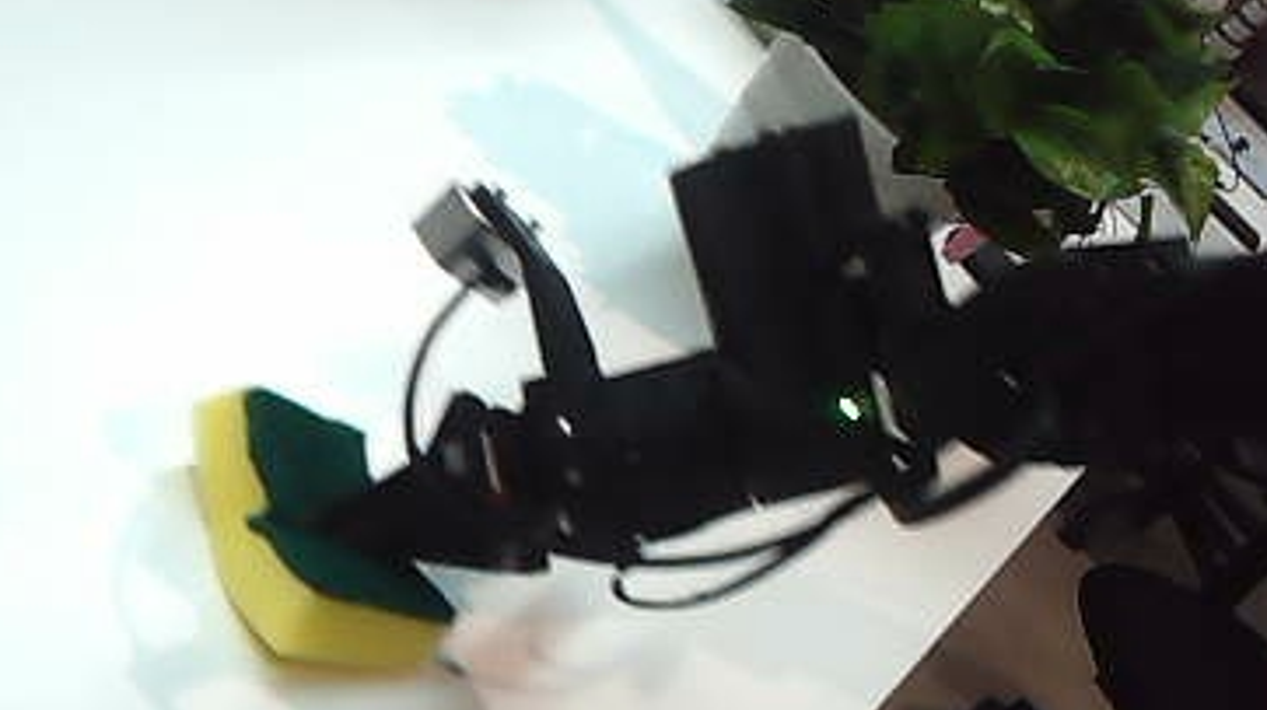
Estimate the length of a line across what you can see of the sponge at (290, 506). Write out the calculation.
Actual span ≈ 10.7 cm
Opposite edges: (232, 394), (375, 670)
Span in the image = √((375 - 232)² + (670 - 394)²) = 311 px
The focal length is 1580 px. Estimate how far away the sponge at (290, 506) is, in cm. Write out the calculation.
Distance from the camera = focal length × actual span / span in the image = 1580 × 10.7 / 311 = 54.4 cm
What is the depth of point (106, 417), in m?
0.547
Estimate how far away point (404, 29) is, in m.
0.907
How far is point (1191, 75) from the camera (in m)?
0.806
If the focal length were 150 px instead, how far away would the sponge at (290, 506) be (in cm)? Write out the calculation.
Distance from the camera = focal length × actual span / span in the image = 150 × 10.7 / 311 = 5.2 cm
